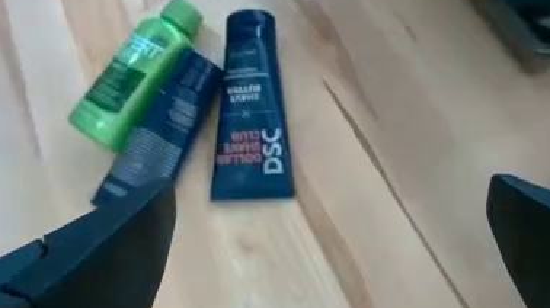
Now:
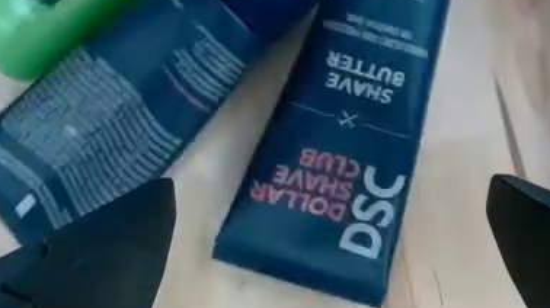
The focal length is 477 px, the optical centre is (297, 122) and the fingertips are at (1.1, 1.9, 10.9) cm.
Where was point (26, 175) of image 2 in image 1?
[124, 192]
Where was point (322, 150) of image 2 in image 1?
[240, 130]
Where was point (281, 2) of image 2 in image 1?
[205, 79]
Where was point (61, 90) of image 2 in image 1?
[130, 148]
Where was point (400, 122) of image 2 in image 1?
[268, 105]
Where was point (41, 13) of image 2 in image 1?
[116, 117]
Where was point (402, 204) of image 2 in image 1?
[285, 142]
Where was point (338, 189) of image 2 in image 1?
[254, 146]
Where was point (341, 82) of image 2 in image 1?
[235, 97]
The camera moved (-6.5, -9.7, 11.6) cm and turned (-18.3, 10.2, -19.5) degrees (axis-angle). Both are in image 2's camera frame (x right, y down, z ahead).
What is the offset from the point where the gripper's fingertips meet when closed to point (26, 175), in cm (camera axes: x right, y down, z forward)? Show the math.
Same point in image 1: (124, 192)
Lens distortion: small
With the camera's turn undone = (124, 192) rotated by (18.3, -10.2, 19.5) degrees = (27, -45)
Disparity in y = -45 - 175 = -220 px
Pixels from centre = -45 - 122 = -167 px
Depth = (focal length × move down - pixels from centre × move ahead) / disparity = (477 × (-9.7) - (-167) × 11.6) / (-220) = (-4626.9 - (-1937.2)) / (-220) = -2689.7 / (-220) = 12.2 cm
Right of the camera = (x - centre x) × depth / focal length = (26 - 297) × 12.2 / 477 = -6.9 cm
Down from the camera = (y - centre y) × depth / focal length = (175 - 122) × 12.2 / 477 = 1.4 cm
Offset = (right, down, depth) - fingertips = (-6.9, 1.4, 12.2) - (1.1, 1.9, 10.9) = (-8.0, -0.5, 1.3) cm
Between the fingers? no
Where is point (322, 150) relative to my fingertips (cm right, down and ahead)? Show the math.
Same point in image 1: (240, 130)
Lens distortion: small
With the camera's turn undone = (240, 130) rotated by (18.3, -10.2, 19.5) degrees = (175, -64)
Disparity in y = -64 - 150 = -214 px
Pixels from centre = -64 - 122 = -186 px
Depth = (focal length × move down - pixels from centre × move ahead) / disparity = (477 × (-9.7) - (-186) × 11.6) / (-214) = (-4626.9 - (-2157.6)) / (-214) = -2469.3 / (-214) = 11.5 cm
Right of the camera = (x - centre x) × depth / focal length = (322 - 297) × 11.5 / 477 = 0.6 cm
Down from the camera = (y - centre y) × depth / focal length = (150 - 122) × 11.5 / 477 = 0.7 cm
Offset = (right, down, depth) - fingertips = (0.6, 0.7, 11.5) - (1.1, 1.9, 10.9) = (-0.5, -1.2, 0.6) cm
Between the fingers? maybe
